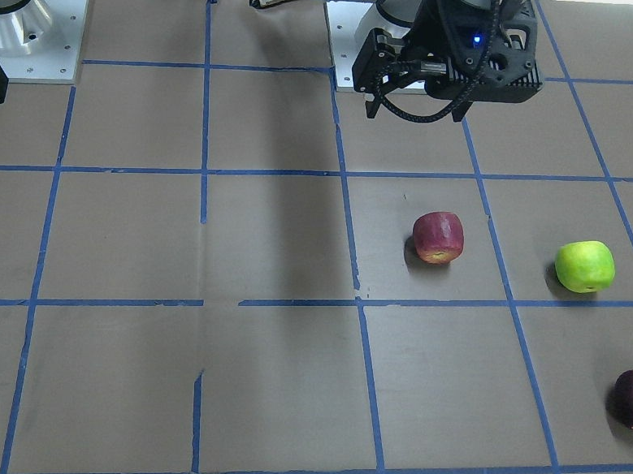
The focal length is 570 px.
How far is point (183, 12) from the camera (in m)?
1.159
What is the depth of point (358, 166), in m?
0.991
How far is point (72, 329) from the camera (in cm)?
82.8
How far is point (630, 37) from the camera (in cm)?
118.4
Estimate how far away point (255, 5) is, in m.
1.166
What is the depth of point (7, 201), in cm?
92.5
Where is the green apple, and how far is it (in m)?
(581, 266), 0.840 m
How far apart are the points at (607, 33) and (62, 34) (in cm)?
112.2
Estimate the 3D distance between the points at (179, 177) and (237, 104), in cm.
19.3
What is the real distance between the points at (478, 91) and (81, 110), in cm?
78.1
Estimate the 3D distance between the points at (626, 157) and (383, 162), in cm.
45.6
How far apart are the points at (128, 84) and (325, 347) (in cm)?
59.9
